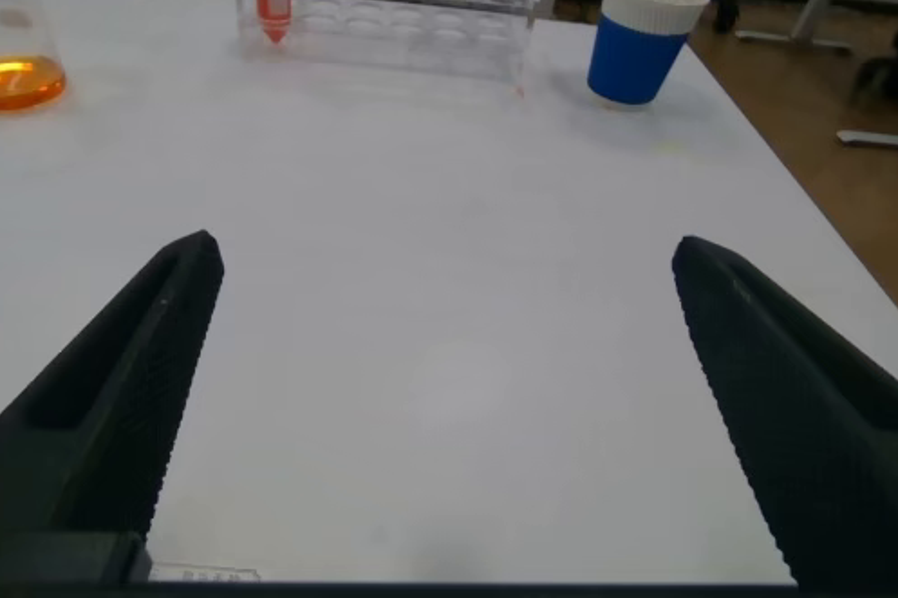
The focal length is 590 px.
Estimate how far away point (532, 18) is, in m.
0.48
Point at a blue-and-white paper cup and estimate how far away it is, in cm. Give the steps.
Location: (651, 2)
Edges: (596, 30), (681, 46)
Size in the image = √((681 − 596)² + (46 − 30)²) = 86 px
Real size ≈ 6.5 cm
Distance from the camera = focal length × real size / size in the image = 590 × 6.5 / 86 = 44.6 cm
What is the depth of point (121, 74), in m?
0.46
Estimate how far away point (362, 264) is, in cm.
33.0
